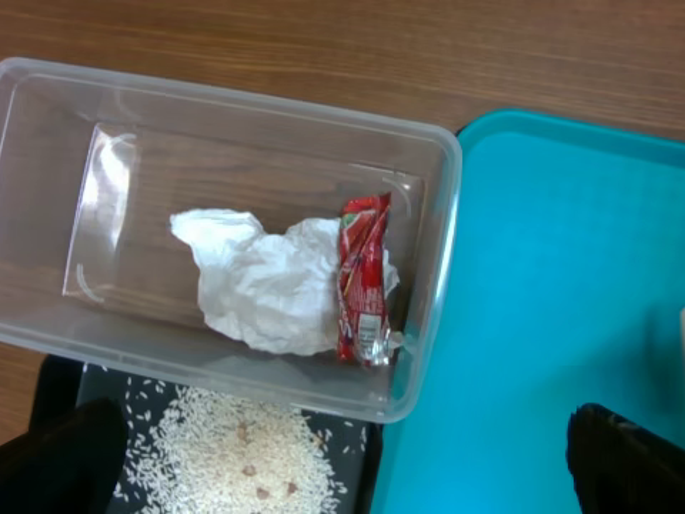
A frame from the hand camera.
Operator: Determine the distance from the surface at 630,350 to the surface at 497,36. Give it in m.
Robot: That's roughly 0.275 metres.
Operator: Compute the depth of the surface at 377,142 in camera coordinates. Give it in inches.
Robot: That's 12.5 inches.
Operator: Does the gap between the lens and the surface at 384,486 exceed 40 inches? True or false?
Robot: false
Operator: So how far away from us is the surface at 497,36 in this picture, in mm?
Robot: It's 378 millimetres away.
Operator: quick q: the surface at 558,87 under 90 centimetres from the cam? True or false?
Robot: true
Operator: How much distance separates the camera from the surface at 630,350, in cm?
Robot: It's roughly 36.1 centimetres from the lens.
